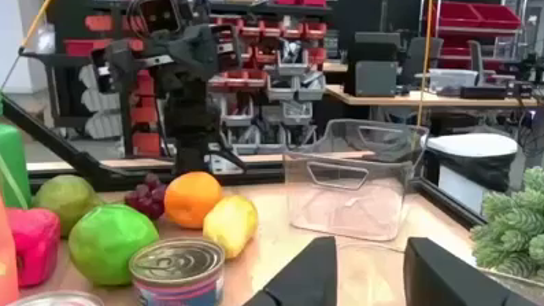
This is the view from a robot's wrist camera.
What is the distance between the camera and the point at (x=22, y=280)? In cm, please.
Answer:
45.6
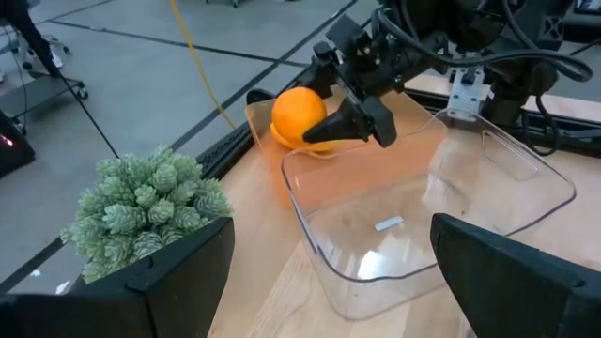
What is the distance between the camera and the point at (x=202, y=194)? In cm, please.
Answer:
29.4
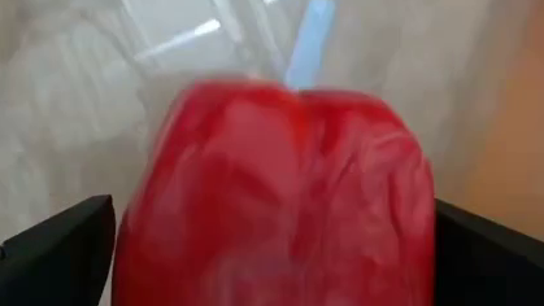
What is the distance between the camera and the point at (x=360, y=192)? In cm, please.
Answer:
8.6
